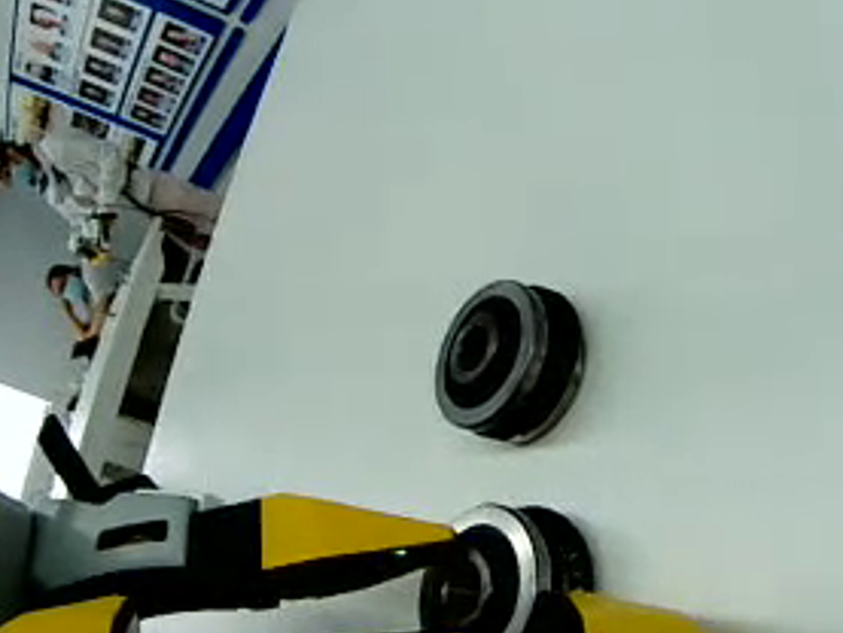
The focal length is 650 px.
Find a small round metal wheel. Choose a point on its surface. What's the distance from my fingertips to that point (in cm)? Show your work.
Where the fingertips would meet: at (366, 599), depth ≈ 12.5 cm
Small round metal wheel: at (512, 342), depth ≈ 15.5 cm
Ahead = object depth − fingertip depth = 15.5 − 12.5 = 3.0 cm
Right of the fingertips ≈ 3.7 cm
Down from the fingertips ≈ -5.2 cm
Straight-line distance = √(ahead² + right² + down²) = √(3.0² + 3.7² + (-5.2)²) = 7.1 cm
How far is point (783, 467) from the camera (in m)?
0.096
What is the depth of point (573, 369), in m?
0.152
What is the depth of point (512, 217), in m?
0.211
